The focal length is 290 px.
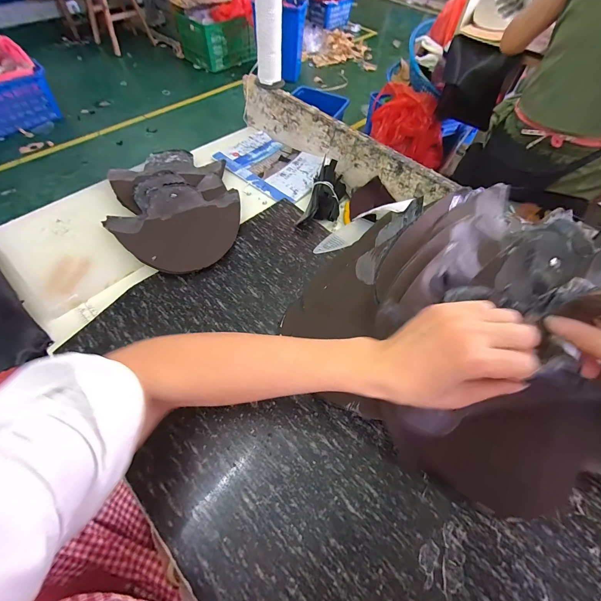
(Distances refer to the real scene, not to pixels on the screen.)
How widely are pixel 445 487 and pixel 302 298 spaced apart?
261 mm

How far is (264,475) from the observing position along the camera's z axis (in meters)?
0.286

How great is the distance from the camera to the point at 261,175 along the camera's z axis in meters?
0.559

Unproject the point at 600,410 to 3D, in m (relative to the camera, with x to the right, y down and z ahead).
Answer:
(0.282, 0.103, 0.268)

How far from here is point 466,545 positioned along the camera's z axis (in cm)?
26.3

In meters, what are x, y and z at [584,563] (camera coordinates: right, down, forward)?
(0.259, 0.240, 0.260)

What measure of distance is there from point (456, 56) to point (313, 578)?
1513 mm

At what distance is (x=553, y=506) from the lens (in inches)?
11.01

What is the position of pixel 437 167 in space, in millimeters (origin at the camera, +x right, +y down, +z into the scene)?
(748, -725, 1565)

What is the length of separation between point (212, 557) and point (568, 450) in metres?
0.349

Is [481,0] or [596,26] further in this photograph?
[481,0]

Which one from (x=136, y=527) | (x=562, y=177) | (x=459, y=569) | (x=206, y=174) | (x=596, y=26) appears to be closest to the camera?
(x=459, y=569)

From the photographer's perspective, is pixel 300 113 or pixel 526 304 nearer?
pixel 526 304

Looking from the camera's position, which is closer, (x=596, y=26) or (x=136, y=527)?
(x=136, y=527)

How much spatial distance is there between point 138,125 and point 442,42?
1.729 meters

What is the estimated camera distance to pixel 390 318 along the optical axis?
26.3 cm

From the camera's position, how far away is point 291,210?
0.494m

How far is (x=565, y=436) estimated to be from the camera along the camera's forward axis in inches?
10.95

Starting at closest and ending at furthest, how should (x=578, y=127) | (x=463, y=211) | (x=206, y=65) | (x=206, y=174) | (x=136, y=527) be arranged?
(x=463, y=211), (x=136, y=527), (x=206, y=174), (x=578, y=127), (x=206, y=65)

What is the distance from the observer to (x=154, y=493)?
0.897 ft

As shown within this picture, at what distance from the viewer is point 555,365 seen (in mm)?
220

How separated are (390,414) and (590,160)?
39.21 inches

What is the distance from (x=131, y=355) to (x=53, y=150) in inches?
82.56
